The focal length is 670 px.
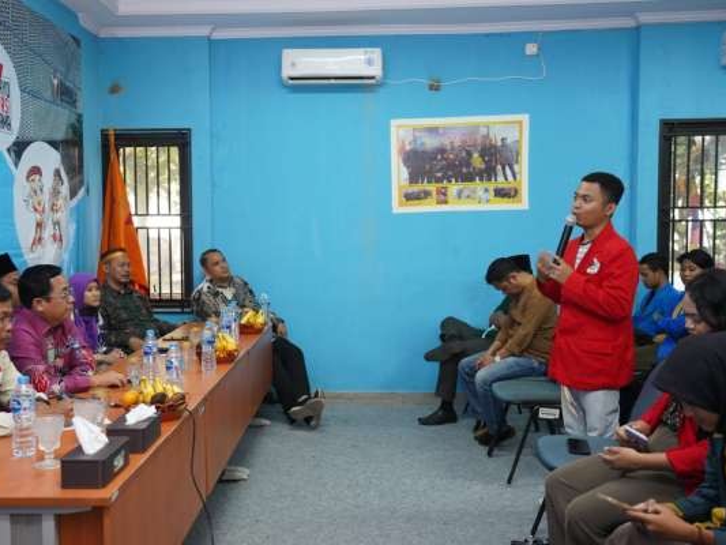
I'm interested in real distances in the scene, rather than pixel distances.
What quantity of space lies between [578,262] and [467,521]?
48.4 inches

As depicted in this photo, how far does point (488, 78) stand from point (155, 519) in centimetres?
400

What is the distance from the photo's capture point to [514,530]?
2.91 metres

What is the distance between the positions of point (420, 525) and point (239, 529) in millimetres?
781

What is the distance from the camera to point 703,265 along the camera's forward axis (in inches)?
169

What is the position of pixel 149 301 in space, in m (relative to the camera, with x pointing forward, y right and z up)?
(4.78, -1.54, -0.21)

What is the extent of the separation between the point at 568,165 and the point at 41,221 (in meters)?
3.60

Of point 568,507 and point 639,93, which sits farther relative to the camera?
point 639,93

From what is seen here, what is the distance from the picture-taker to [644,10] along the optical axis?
4.68 m

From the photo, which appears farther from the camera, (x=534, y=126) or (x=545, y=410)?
(x=534, y=126)

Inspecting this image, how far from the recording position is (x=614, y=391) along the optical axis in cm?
280

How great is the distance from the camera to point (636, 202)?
4.86m

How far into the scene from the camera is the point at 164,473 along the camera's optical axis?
2.02 metres

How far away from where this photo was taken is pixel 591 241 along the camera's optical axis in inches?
110

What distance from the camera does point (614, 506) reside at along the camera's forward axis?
201cm

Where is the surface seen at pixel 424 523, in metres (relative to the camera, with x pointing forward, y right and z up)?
(2.95, 0.27, -1.09)

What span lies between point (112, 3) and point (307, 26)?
135 centimetres

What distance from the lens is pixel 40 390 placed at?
101 inches

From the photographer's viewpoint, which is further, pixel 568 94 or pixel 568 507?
pixel 568 94

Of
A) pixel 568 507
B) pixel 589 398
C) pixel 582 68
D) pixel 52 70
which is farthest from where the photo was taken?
pixel 582 68

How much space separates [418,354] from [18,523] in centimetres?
375

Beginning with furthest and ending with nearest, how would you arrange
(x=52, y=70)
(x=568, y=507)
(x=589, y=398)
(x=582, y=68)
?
1. (x=582, y=68)
2. (x=52, y=70)
3. (x=589, y=398)
4. (x=568, y=507)

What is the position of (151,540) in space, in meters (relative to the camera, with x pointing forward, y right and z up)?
(1.89, -0.60, -0.76)
